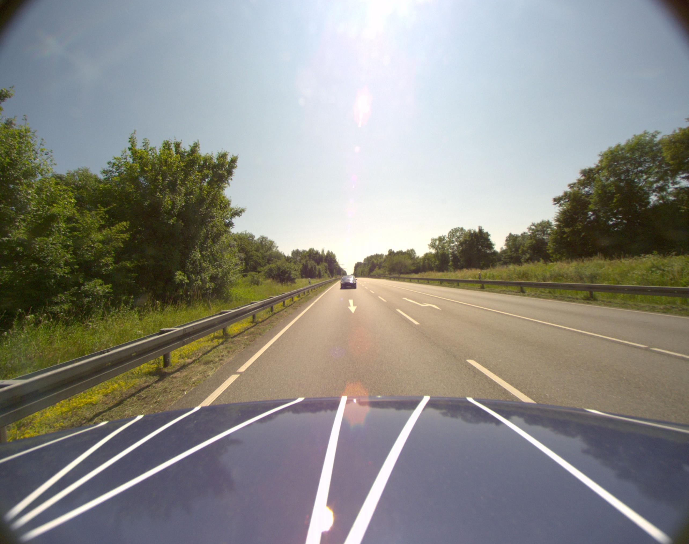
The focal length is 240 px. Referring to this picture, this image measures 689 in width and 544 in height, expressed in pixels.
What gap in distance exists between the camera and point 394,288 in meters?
23.9

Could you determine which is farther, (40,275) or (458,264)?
(458,264)

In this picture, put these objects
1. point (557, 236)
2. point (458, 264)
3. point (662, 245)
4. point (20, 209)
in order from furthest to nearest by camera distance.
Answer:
point (458, 264) → point (557, 236) → point (662, 245) → point (20, 209)

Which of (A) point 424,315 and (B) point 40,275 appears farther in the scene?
(A) point 424,315

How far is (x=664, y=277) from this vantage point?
10598 millimetres

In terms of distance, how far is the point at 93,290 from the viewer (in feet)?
19.4

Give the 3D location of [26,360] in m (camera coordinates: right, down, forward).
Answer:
(-5.60, 1.55, 4.29)

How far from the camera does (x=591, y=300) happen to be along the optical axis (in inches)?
406

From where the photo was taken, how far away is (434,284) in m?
26.8

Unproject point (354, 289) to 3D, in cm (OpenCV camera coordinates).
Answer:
(98, 176, 2408)

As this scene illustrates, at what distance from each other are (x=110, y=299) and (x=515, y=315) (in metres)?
13.0

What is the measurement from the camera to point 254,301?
14020 mm

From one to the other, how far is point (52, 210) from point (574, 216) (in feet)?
119

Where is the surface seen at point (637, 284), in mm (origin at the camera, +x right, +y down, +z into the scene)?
(13515, 572, 11213)

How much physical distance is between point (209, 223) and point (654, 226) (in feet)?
102

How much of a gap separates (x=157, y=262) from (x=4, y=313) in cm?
397

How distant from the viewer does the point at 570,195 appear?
80.4 ft

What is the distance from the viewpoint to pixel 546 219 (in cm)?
6234

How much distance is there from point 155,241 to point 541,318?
538 inches

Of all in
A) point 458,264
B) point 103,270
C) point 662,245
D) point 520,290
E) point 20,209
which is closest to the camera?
point 20,209

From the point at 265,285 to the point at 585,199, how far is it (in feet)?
102

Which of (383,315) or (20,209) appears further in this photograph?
(383,315)

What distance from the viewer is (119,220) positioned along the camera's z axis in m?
8.03
